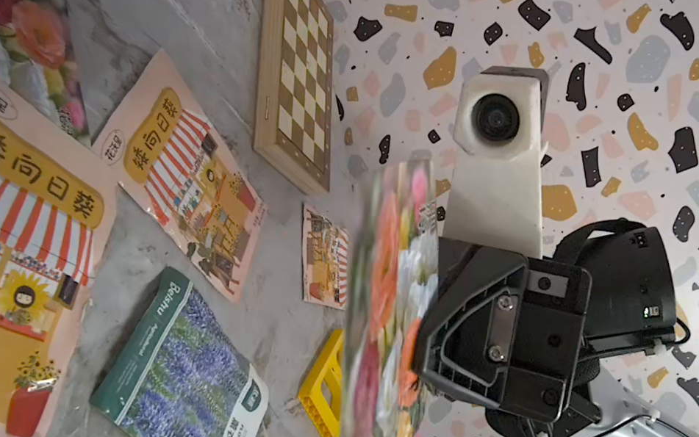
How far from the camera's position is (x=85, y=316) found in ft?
1.035

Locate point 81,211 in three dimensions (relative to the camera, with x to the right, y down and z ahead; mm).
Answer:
(-161, -2, 320)

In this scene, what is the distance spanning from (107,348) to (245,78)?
0.284 m

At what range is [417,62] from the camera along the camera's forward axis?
74.4cm

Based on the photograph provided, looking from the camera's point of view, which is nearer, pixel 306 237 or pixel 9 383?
pixel 9 383

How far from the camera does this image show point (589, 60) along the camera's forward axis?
67.0 centimetres

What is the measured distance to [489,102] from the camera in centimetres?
21.0

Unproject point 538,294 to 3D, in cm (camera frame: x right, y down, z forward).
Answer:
(8.7, 3.3, 21.6)

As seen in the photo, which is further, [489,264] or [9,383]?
[9,383]

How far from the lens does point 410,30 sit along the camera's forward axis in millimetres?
740

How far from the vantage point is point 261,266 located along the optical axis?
0.497m

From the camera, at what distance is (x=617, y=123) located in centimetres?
67.1

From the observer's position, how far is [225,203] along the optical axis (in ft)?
1.492

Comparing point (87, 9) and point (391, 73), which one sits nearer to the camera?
point (87, 9)

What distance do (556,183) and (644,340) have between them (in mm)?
487

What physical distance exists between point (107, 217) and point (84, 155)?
39mm

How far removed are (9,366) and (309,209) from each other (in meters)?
0.370

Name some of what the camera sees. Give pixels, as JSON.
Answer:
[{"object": "packet", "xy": [379, 366]}]
